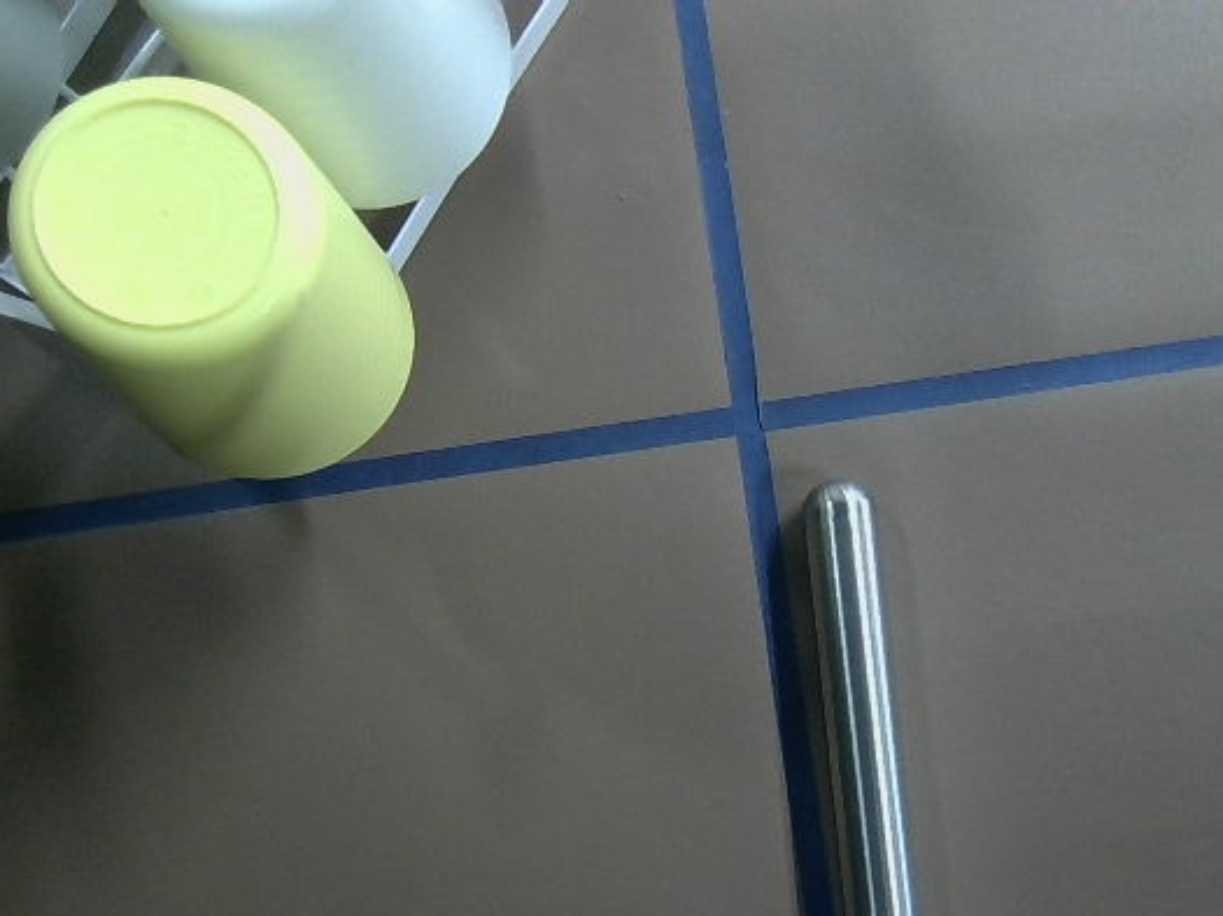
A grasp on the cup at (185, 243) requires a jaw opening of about 6 cm.
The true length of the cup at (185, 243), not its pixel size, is 10 cm.
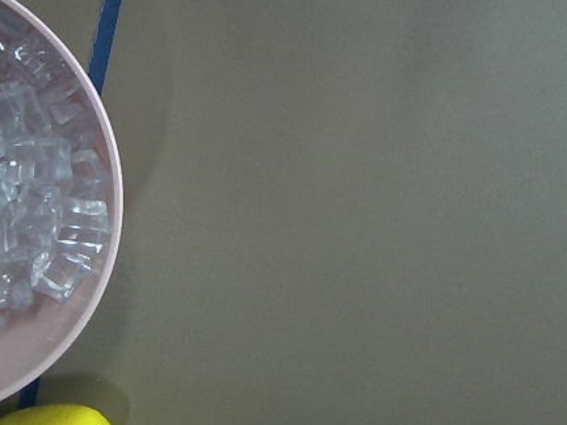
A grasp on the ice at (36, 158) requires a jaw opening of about 2 cm.
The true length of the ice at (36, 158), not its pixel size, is 3 cm.
